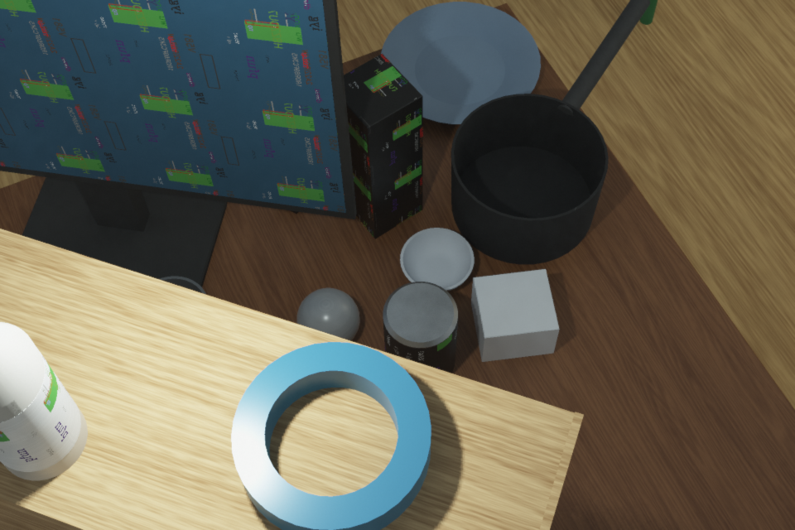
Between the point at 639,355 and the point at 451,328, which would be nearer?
the point at 451,328

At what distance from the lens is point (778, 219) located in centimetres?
208.2

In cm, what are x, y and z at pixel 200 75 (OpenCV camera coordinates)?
(-17.3, -16.7, 95.3)

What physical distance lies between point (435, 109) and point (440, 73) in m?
0.065

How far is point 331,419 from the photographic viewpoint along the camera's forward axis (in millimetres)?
643

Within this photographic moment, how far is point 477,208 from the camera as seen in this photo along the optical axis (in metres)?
1.152

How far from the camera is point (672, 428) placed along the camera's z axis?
1.111 metres

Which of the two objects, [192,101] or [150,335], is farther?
[192,101]

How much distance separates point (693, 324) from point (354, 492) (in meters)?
0.674

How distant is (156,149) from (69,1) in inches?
7.91

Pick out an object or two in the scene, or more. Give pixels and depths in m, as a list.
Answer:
- box (514, 315): 1.116 m
- can (421, 325): 1.053 m

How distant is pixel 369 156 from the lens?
3.596ft

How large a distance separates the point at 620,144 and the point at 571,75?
0.653 ft

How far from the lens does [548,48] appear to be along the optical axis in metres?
2.313

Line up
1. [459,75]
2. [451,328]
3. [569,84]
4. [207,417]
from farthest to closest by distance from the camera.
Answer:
[569,84] > [459,75] > [451,328] > [207,417]

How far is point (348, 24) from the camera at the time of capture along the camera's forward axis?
235.9cm

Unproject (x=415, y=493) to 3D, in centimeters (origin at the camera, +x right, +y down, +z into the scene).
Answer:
(1.0, 13.0, 61.3)

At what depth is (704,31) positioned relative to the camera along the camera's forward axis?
2329 millimetres
